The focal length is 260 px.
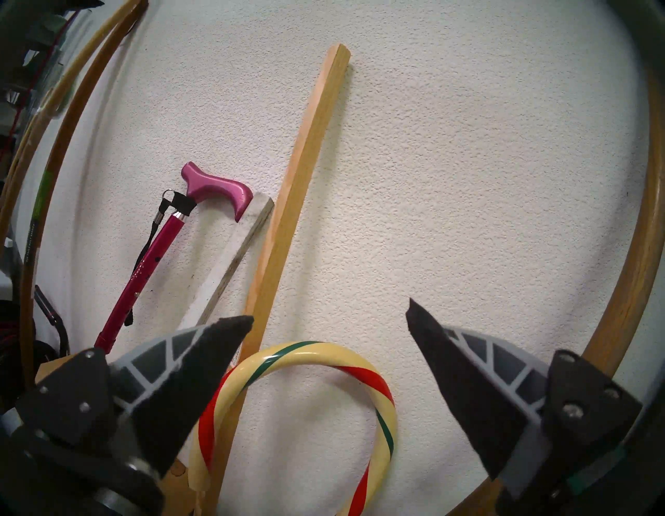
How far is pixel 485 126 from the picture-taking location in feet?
0.759

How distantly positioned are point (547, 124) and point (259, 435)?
494mm

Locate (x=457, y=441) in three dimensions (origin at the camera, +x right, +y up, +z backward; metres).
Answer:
(0.140, -0.205, -0.240)

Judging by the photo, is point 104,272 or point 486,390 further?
point 104,272

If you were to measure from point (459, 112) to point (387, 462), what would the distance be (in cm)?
37.2

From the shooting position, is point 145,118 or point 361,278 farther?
point 145,118

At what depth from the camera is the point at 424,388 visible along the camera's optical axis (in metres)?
0.251

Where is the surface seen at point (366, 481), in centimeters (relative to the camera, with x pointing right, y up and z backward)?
(4.0, -24.7, -23.7)

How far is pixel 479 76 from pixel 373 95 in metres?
0.114

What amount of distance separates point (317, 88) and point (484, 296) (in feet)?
0.881

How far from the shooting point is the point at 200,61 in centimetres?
32.6

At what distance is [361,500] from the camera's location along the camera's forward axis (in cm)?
23.0

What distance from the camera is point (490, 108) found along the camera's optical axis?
9.01 inches

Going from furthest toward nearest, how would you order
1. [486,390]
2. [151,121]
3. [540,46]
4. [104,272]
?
[104,272] > [151,121] > [540,46] > [486,390]

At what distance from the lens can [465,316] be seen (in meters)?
0.240

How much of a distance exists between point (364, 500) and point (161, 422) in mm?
291

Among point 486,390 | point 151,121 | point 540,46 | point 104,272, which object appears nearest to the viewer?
point 486,390

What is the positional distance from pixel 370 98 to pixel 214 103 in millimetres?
210

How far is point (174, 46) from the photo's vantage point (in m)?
0.344

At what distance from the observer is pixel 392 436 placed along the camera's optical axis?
0.789 feet

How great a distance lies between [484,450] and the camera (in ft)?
0.201

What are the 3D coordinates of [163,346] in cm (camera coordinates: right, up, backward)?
(-5.3, -3.0, -7.5)

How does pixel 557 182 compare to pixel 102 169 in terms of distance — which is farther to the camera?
pixel 102 169
